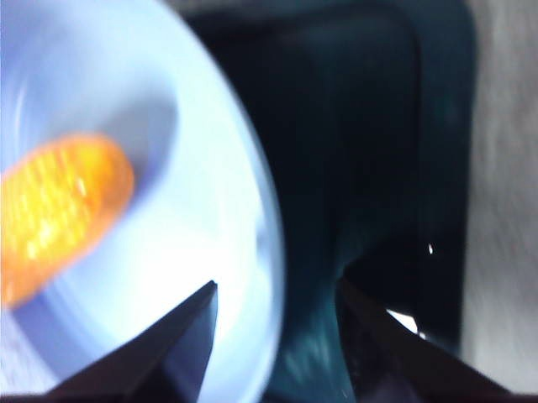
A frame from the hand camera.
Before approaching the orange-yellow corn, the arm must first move 0.07 m left and 0.03 m up.
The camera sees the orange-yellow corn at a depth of 0.13 m.
